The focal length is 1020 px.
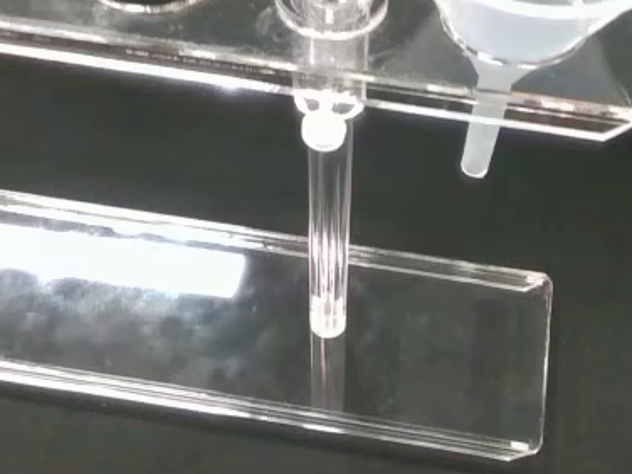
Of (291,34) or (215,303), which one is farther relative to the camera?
(215,303)

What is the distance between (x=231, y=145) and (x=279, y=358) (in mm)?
134

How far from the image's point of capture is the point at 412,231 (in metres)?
0.499

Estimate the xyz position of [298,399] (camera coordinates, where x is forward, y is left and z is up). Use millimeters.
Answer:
(437, 8, -70)

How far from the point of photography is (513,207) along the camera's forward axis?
50.9 cm

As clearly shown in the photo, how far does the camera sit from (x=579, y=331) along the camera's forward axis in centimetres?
46.2

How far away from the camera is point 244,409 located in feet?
1.422

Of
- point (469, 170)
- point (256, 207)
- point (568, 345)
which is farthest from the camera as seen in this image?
point (256, 207)

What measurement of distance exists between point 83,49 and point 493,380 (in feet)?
0.759

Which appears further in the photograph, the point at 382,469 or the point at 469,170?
the point at 382,469

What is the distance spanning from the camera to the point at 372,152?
1.746 ft

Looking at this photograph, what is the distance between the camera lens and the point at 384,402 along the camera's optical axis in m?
0.436

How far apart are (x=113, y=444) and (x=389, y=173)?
195 mm

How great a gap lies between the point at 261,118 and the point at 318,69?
0.804 feet

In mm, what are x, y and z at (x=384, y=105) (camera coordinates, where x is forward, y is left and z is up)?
(306, -20, 39)

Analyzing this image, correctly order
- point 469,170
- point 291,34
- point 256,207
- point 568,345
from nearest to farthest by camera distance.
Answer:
point 291,34, point 469,170, point 568,345, point 256,207

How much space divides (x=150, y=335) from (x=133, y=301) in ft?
0.067

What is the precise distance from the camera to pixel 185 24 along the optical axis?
310 mm

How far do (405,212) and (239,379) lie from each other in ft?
0.409

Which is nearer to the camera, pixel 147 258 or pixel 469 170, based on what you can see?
pixel 469 170

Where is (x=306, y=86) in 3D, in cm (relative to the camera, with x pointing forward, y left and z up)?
(30.6, 0.3, 4.4)

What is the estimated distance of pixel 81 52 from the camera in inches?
12.07

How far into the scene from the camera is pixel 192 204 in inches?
19.94
